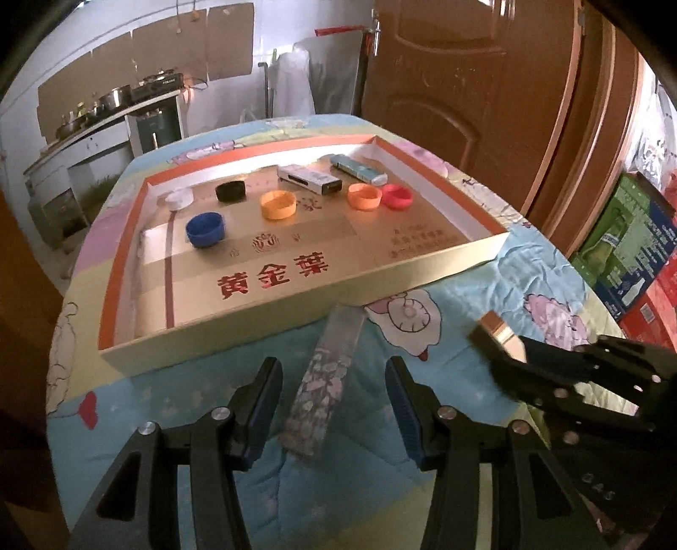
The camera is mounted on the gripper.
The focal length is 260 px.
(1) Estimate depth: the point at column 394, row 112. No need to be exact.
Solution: Roughly 77 centimeters
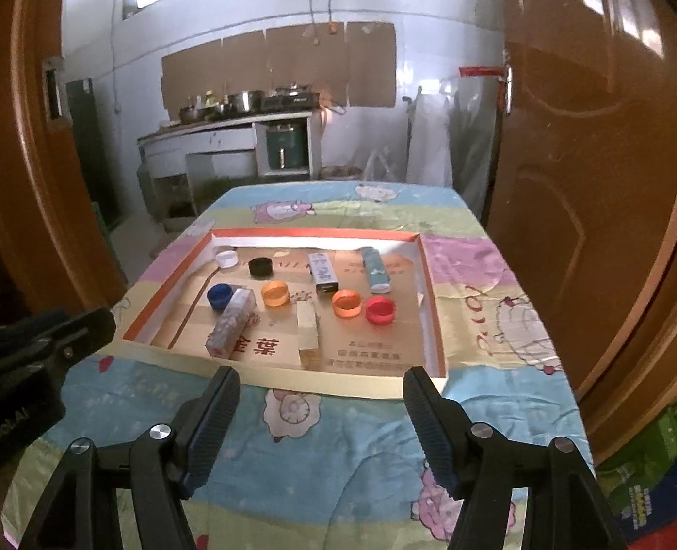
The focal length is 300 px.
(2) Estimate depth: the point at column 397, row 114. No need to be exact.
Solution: Roughly 187 centimeters
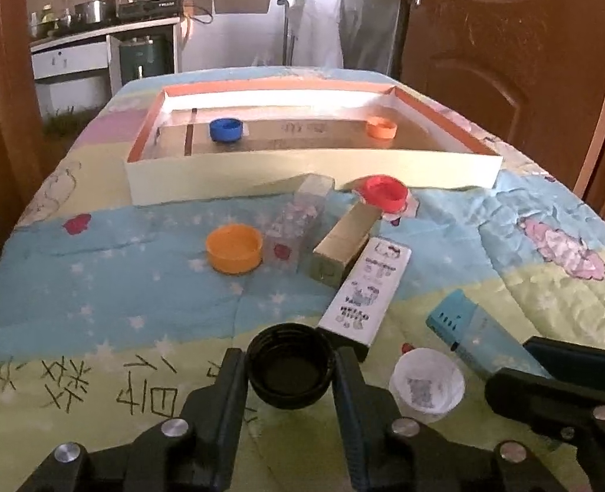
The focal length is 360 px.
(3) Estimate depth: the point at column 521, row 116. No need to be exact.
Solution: Roughly 66 centimeters
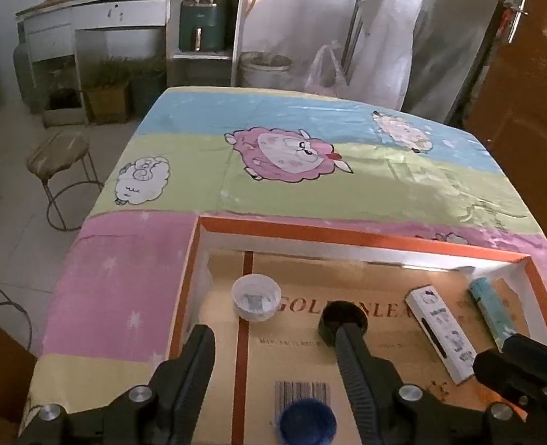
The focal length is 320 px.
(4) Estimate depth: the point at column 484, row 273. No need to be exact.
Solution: Roughly 24 centimeters
